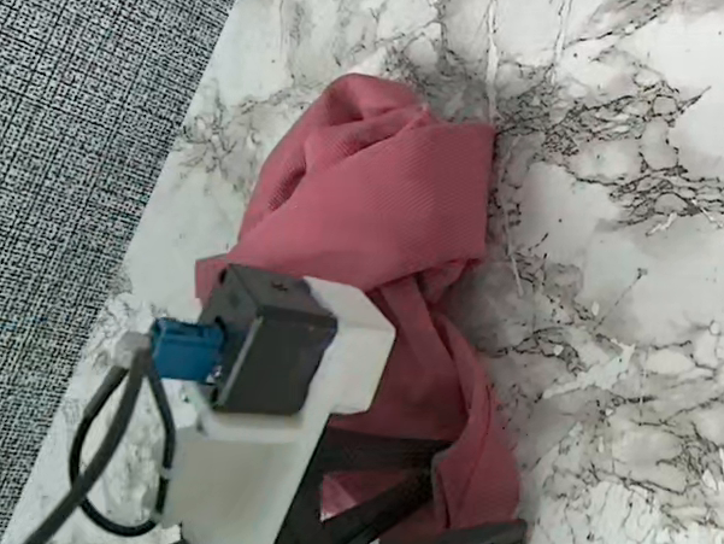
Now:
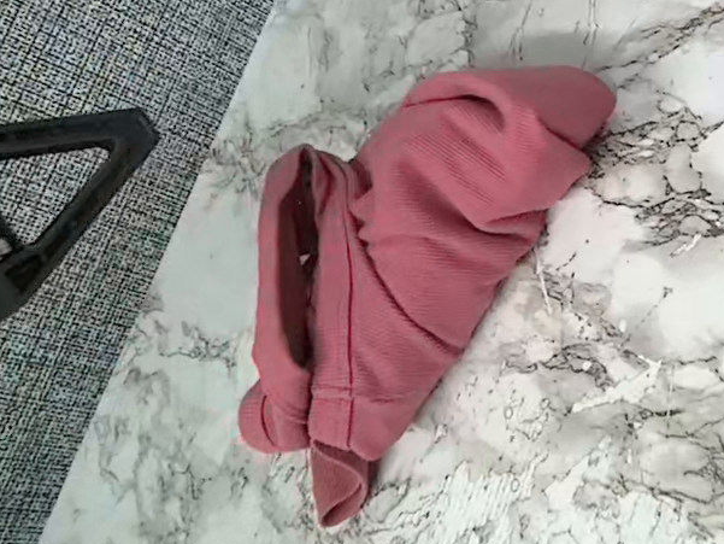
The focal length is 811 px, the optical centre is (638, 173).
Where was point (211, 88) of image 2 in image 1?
[182, 64]
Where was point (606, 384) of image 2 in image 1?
[578, 369]
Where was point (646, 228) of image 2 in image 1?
[620, 207]
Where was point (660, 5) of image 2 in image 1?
out of view
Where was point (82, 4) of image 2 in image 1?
out of view
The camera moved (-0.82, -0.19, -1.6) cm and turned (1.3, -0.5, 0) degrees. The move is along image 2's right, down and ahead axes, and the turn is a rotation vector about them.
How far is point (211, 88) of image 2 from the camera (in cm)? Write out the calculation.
Same point in image 1: (182, 64)
Lens distortion: small, but non-square pixels can throw off triangulation
Estimated depth ≈ 74.3 cm
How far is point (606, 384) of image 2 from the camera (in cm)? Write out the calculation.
Same point in image 1: (578, 369)
Lens distortion: small, but non-square pixels can throw off triangulation
Estimated depth ≈ 34.4 cm
